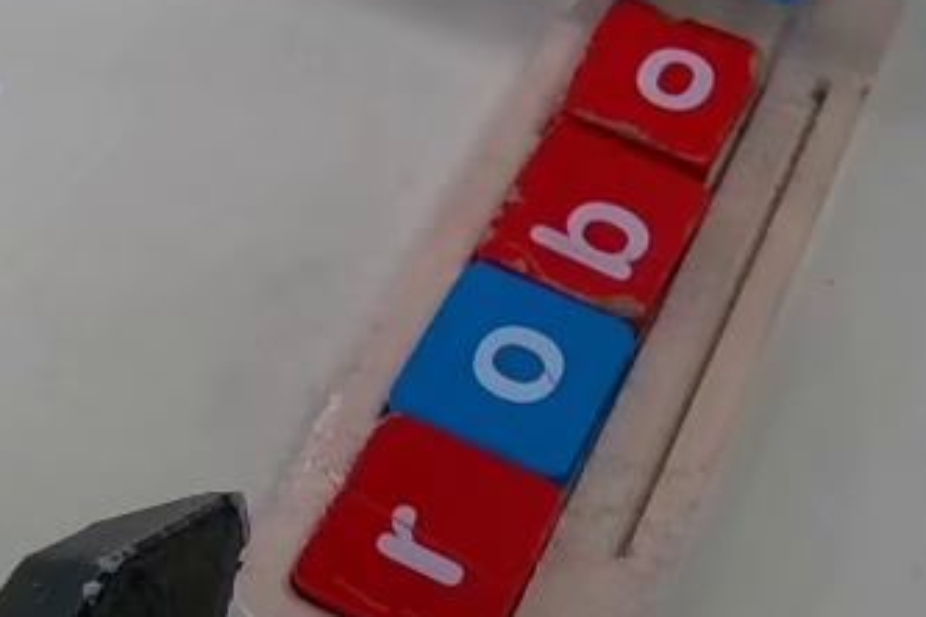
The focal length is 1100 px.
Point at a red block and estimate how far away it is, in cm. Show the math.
Position in the image: (426, 546)
Edges: (337, 496), (525, 586)
Span in the image = sqrt((525 - 337)**2 + (586 - 496)**2) = 208 px
True span ~ 3.1 cm
Distance from the camera = focal length * true span / span in the image = 1100 * 3.1 / 208 = 16.4 cm
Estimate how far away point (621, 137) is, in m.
0.189
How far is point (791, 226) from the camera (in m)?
0.194
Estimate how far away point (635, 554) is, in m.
0.166
